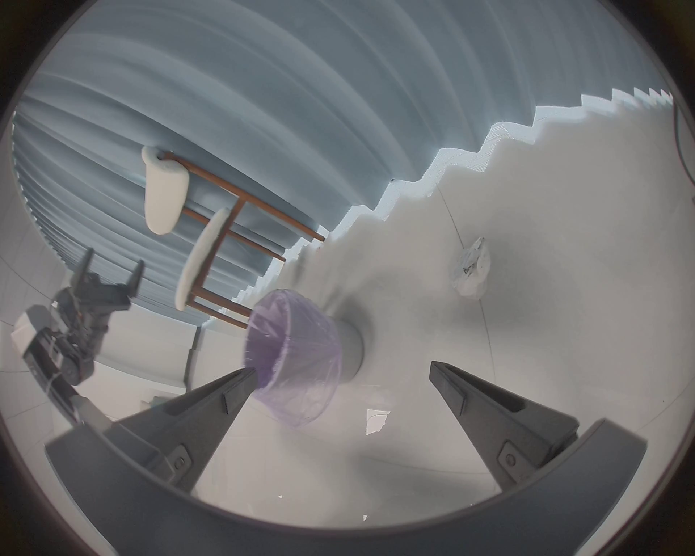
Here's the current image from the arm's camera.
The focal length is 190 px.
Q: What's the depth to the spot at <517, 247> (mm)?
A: 292 mm
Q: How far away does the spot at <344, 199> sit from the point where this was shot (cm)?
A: 69.7 cm
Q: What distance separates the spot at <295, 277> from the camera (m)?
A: 0.889 m
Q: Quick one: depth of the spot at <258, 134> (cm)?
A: 46.4 cm
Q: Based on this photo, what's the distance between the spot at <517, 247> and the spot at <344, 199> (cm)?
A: 59.0 cm
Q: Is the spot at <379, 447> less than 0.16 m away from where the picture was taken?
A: Nope
